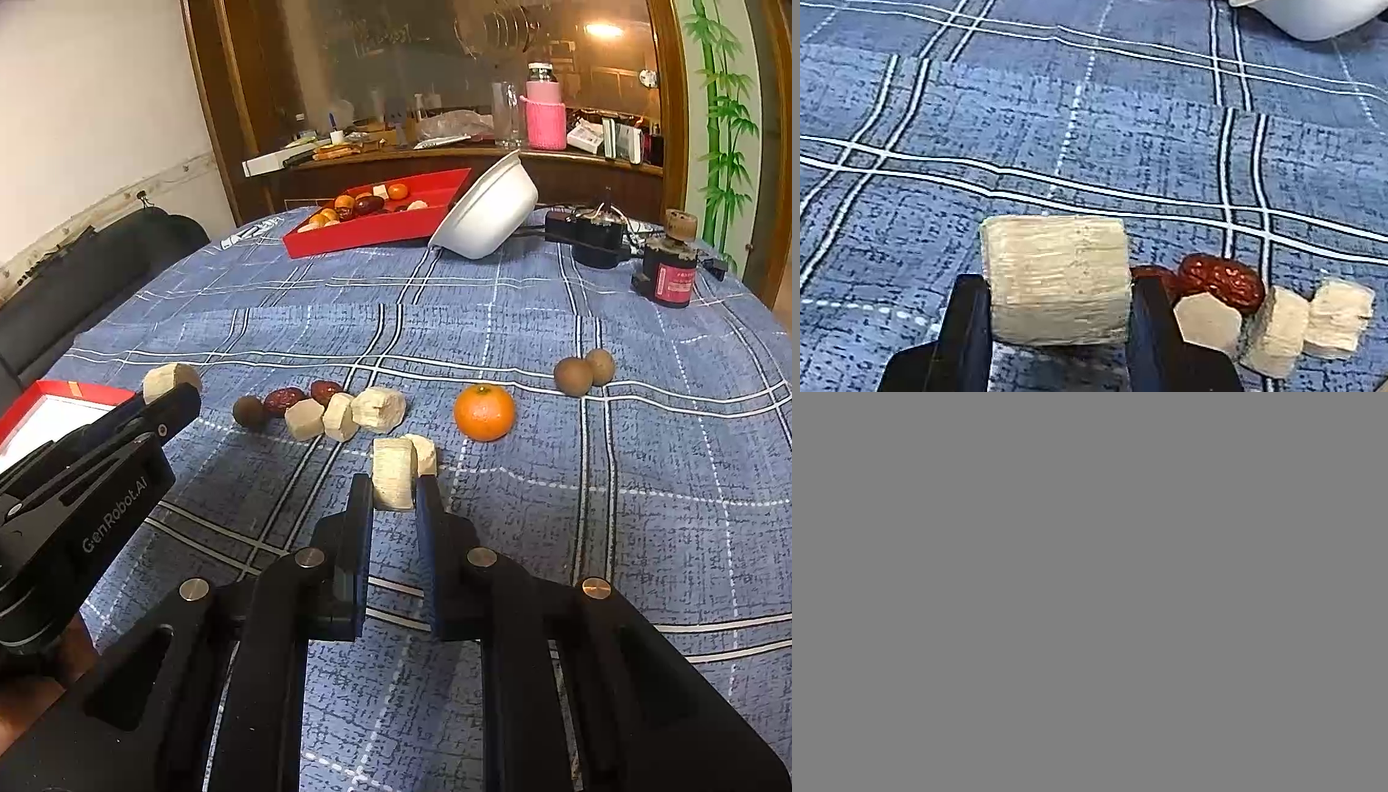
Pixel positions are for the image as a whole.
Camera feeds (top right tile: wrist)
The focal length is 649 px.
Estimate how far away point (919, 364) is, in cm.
9.3
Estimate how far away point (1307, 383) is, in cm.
18.2
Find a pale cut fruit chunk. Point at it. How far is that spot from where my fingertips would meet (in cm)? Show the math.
Where the fingertips would meet: pixel (1043, 300), depth ≈ 13.1 cm
Pale cut fruit chunk: pixel (1056, 280), depth ≈ 11.4 cm
Forward = object depth - fingertip depth = 11.4 - 13.1 = -1.7 cm
Right of the fingertips ≈ 0.3 cm
Down from the fingertips ≈ -0.8 cm
Distance = sqrt(forward^2 + right^2 + down^2) = sqrt((-1.7)^2 + 0.3^2 + (-0.8)^2) = 1.9 cm
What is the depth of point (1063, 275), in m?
0.115
